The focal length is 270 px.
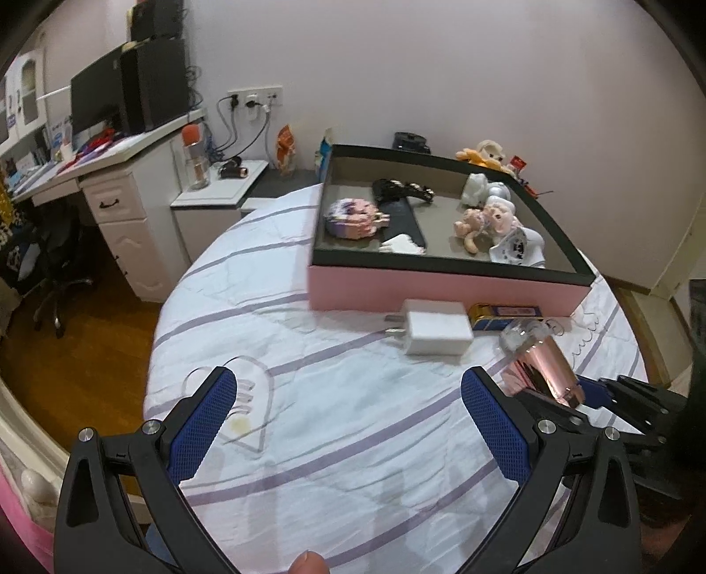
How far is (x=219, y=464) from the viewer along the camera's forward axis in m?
0.125

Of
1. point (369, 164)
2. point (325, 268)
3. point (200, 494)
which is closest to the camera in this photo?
point (200, 494)

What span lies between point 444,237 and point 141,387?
1.114 meters

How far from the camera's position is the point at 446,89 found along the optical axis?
2.663ft

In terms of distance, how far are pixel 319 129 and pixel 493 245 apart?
3.200 ft

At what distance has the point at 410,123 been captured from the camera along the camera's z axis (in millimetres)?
943

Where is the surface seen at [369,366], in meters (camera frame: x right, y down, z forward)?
(0.016, 0.052, 0.181)

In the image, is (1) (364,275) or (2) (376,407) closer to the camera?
(2) (376,407)

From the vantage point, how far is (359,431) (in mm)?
149

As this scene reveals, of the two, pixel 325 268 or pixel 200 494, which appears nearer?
pixel 200 494

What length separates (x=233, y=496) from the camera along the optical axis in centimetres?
11.2

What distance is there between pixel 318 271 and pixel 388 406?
10.1 centimetres

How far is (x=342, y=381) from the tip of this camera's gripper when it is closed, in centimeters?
4.8

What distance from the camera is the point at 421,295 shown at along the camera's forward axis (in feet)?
0.656

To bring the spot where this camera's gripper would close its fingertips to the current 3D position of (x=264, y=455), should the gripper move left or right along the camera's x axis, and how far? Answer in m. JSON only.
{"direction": "left", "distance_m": 0.047}

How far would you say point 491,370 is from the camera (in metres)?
0.183

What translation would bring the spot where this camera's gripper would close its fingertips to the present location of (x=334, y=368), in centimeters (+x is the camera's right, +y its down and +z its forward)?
(-0.8, 1.8, 4.7)

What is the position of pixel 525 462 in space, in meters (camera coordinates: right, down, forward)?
(0.052, 0.050, 0.054)

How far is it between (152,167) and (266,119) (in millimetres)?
512

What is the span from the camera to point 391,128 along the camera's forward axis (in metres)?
0.968

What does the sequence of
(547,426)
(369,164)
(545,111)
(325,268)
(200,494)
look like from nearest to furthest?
(547,426) < (200,494) < (325,268) < (369,164) < (545,111)

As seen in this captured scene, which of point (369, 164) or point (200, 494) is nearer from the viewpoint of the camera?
point (200, 494)

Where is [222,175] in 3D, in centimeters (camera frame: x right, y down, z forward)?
(-49.6, -45.9, 93.8)

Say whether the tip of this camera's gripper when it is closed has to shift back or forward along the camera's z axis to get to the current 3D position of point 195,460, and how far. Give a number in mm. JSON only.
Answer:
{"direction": "back", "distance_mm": 64}

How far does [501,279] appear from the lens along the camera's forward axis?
0.616ft

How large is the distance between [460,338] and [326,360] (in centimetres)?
9.6

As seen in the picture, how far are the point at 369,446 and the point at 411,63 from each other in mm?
1163
